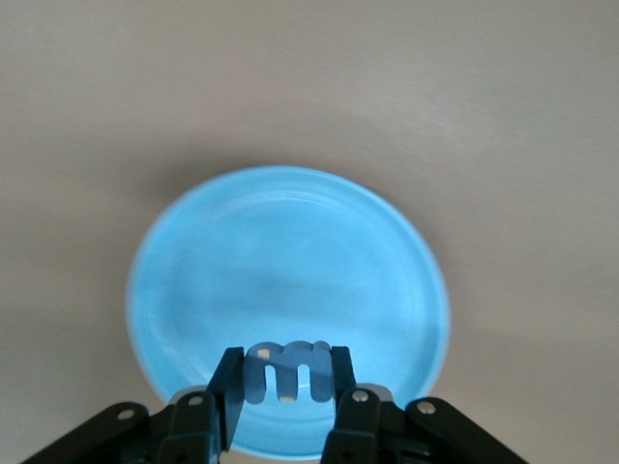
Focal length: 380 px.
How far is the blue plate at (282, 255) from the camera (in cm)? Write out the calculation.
Real span ≈ 19.1 cm
Opposite edges: (130, 281), (445, 289)
Span in the image = √((445 - 130)² + (289 - 281)²) = 315 px
Depth = focal length × real span / span in the image = 380 × 19.1 / 315 = 23.0 cm
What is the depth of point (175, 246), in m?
0.239
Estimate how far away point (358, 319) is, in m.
0.245
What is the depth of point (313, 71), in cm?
22.0
